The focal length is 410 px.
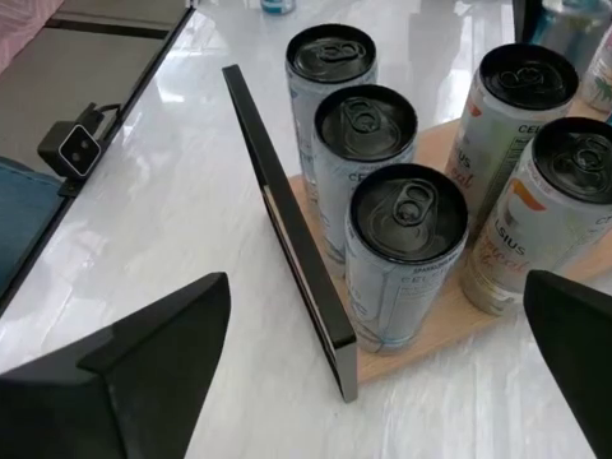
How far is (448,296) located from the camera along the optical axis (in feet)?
1.042

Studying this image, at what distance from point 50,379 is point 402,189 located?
0.531 feet

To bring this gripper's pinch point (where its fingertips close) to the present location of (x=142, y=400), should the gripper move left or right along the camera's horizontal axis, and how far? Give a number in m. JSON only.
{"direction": "left", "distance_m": 0.046}

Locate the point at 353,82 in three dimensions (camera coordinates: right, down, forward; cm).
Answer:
(2.8, -8.4, 23.3)

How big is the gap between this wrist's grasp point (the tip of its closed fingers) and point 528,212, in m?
0.147

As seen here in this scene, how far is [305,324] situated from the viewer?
37.0 centimetres

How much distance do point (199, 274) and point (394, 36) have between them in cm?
42.1

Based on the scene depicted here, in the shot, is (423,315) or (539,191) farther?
(423,315)

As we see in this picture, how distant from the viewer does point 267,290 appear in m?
0.391

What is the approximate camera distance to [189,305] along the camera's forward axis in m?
0.085

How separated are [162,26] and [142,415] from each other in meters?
2.252

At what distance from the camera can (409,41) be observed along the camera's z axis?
1.848ft

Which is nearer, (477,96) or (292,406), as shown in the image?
(477,96)

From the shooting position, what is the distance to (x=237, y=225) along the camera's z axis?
43.2 centimetres

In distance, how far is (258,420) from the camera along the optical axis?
333 millimetres

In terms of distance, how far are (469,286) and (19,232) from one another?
526 mm

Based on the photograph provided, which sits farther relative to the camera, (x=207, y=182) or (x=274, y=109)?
(x=274, y=109)

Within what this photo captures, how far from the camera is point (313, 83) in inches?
9.21

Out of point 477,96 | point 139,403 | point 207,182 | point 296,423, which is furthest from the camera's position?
point 207,182

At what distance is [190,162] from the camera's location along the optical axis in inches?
19.06

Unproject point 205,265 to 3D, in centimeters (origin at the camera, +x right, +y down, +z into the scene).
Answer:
(-9.6, 3.5, 41.2)

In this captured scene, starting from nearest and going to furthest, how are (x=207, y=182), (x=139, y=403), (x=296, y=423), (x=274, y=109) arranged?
(x=139, y=403) < (x=296, y=423) < (x=207, y=182) < (x=274, y=109)

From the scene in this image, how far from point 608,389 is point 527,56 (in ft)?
0.705

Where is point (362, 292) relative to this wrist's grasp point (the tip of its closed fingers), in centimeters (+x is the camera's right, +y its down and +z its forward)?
(1.1, 1.5, 11.3)

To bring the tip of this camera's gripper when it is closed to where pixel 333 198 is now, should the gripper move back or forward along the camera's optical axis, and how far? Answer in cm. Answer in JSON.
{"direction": "forward", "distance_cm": 13.1}

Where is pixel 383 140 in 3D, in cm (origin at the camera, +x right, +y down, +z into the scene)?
(4.0, -4.5, 20.9)

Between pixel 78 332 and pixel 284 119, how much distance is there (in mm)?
312
